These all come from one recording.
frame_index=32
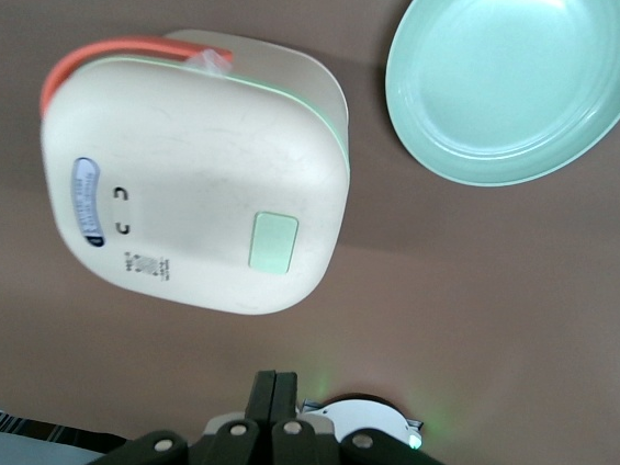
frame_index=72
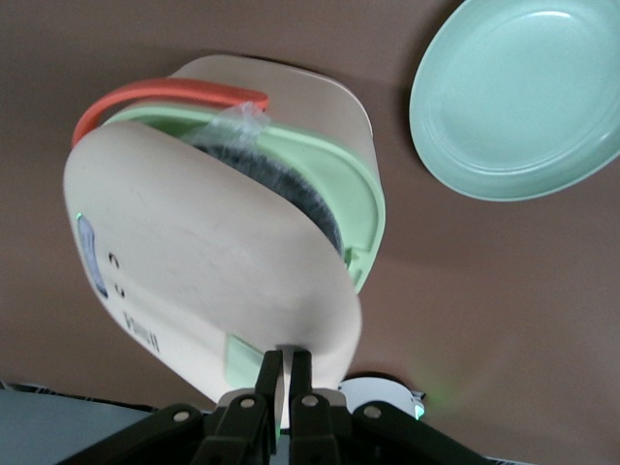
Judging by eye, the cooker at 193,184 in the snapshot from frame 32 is 24 centimeters from the camera.
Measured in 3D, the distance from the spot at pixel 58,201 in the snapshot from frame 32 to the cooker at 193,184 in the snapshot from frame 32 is 9 centimeters.
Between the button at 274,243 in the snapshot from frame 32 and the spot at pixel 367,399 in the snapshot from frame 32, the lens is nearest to the button at 274,243 in the snapshot from frame 32.
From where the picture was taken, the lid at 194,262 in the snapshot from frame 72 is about 16 centimeters away.
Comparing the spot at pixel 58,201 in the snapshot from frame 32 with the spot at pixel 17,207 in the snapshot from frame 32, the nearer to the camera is the spot at pixel 58,201 in the snapshot from frame 32.
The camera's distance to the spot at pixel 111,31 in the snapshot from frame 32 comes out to 38 centimeters.
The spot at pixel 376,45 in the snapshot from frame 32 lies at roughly 36 centimeters from the camera.
